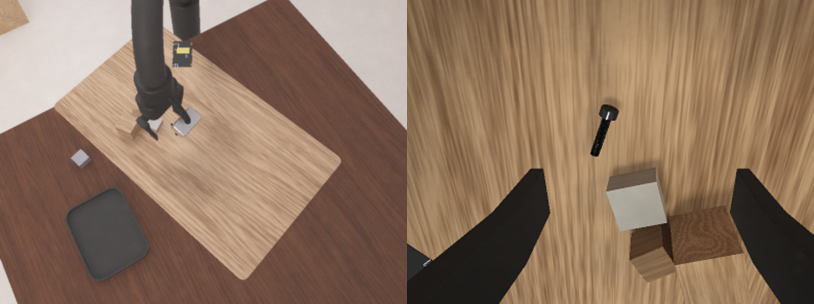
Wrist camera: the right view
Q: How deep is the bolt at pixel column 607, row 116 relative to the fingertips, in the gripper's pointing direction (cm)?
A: 6.2
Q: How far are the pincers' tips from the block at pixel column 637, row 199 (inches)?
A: 2.8
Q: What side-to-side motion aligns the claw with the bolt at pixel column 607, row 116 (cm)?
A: left by 2.0
